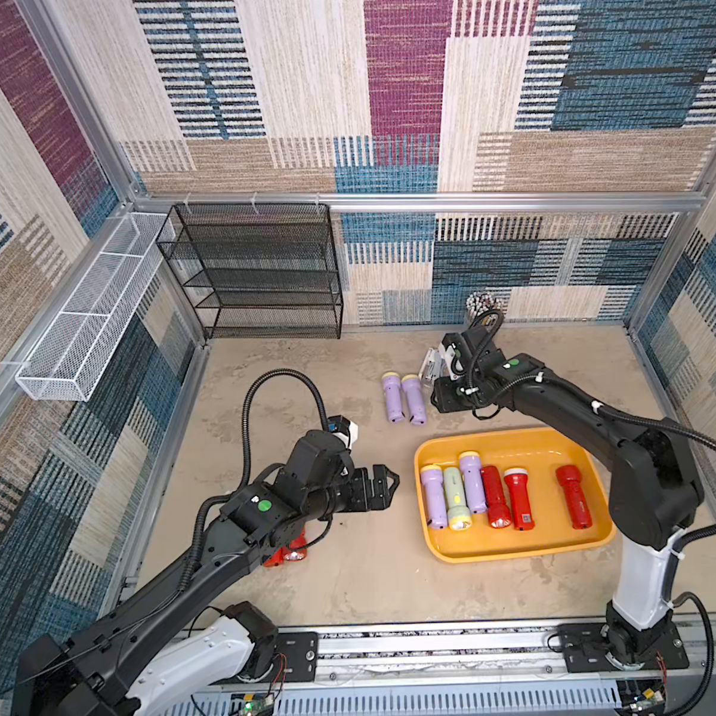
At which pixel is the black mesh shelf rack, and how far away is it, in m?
(247, 267), 1.110 m
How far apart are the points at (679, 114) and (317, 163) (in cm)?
69.5
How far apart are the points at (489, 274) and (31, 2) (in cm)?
95.7
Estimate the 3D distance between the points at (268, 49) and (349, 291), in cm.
53.7
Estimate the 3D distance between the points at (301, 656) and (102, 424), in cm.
55.8
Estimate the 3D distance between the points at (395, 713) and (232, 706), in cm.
26.7
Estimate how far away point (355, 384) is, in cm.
111.3
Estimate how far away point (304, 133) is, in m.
0.86
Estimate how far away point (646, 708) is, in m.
0.72
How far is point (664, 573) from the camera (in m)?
0.58
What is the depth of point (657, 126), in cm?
86.4
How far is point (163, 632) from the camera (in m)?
0.45
